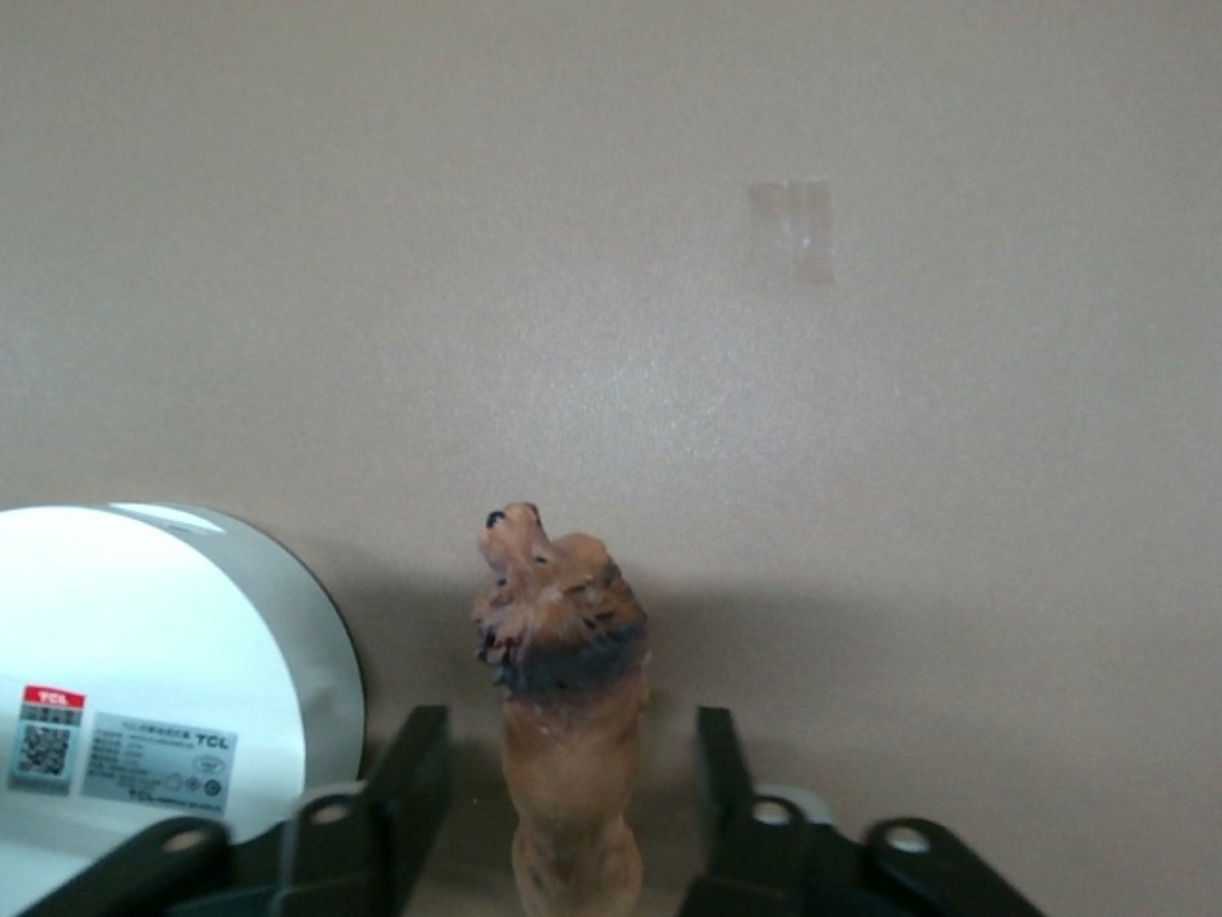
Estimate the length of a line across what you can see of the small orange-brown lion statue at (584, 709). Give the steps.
Actual size: about 2.6 cm
Edges: (505, 709), (642, 709)
Apparent size = 642 - 505 = 137 px
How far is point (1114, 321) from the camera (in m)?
0.20
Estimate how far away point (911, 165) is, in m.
0.20
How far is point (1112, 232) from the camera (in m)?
0.20
